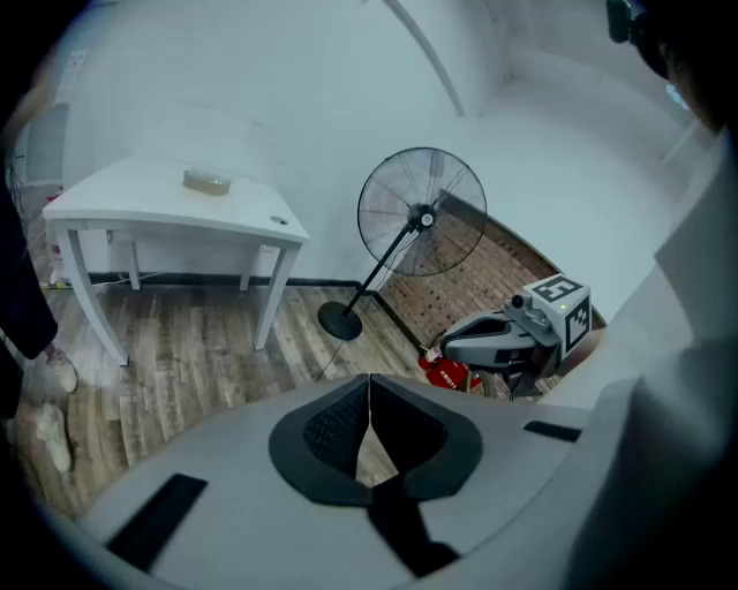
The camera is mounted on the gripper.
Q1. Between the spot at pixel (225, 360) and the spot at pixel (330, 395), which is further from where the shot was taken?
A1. the spot at pixel (225, 360)

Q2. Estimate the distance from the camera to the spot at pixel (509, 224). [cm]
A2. 104.8 centimetres

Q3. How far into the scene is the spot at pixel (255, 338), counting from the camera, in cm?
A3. 86.7 centimetres

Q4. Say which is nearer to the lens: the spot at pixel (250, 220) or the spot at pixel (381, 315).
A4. the spot at pixel (250, 220)

